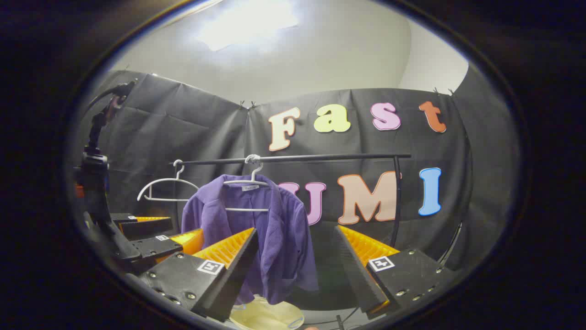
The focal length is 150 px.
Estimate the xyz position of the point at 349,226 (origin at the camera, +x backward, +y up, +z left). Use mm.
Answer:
(-721, -366, -315)

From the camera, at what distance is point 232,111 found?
3.588 feet

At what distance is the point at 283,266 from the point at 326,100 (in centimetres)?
115.3

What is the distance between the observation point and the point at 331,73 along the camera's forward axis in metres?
1.067

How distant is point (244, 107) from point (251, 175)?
1.110m

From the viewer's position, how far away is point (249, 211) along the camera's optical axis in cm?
40.9

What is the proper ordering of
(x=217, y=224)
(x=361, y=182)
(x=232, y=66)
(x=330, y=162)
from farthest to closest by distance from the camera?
(x=232, y=66) > (x=330, y=162) > (x=361, y=182) > (x=217, y=224)

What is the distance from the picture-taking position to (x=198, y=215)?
30.3 centimetres

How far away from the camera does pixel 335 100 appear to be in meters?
0.933

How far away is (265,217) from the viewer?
42.0cm

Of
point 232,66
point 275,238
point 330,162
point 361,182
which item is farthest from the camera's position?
point 232,66

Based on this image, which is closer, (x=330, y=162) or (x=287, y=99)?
(x=330, y=162)

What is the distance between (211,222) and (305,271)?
1.286 ft

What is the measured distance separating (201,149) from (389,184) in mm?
1149

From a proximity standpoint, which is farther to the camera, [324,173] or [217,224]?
[324,173]

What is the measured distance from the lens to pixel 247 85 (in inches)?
53.43

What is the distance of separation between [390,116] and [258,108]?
1.100m

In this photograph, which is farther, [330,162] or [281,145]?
[281,145]

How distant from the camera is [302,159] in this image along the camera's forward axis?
1.468 feet

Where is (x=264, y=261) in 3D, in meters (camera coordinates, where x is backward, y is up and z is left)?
(-0.349, -0.315, 0.088)

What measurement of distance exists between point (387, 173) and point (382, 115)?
1.443 feet

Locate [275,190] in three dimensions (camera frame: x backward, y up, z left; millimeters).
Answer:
(-448, -76, 58)

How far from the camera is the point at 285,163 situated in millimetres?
944
